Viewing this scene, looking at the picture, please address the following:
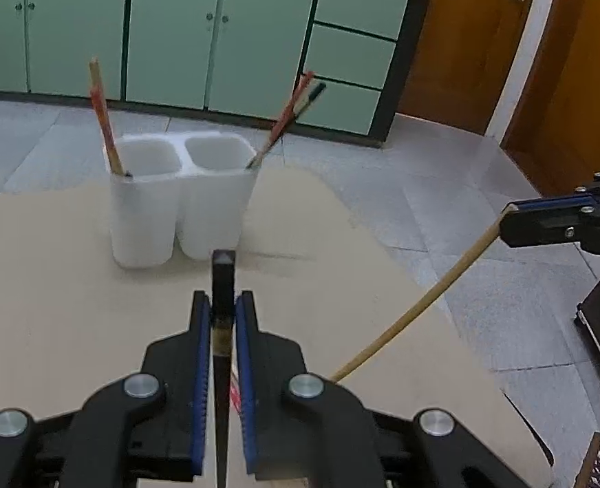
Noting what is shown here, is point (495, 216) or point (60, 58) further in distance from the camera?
point (495, 216)

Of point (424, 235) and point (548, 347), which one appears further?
point (424, 235)

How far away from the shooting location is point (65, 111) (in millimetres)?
1583

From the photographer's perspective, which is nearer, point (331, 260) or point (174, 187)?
point (174, 187)

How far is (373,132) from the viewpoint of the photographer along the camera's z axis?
6.205ft

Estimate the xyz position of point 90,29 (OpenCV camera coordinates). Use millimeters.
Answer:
(-831, -876, 1408)

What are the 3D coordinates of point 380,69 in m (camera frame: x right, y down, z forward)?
(0.365, -0.728, 1.685)

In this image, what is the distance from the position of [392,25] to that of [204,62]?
0.805m

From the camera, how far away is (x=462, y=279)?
1.401 m

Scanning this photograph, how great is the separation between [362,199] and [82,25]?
1339 millimetres

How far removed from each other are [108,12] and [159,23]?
0.220m

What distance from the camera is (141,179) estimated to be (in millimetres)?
348

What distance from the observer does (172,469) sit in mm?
67

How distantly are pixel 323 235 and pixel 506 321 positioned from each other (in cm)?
104.4

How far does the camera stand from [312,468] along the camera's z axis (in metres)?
0.069

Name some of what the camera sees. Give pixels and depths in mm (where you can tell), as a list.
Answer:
- white two-compartment holder (144,226): 391 mm
- beige table (27,303): 349 mm
- black chopstick (221,413)

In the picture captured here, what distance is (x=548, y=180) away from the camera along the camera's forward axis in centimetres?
222.8

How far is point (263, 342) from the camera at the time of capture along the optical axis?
10.2 cm
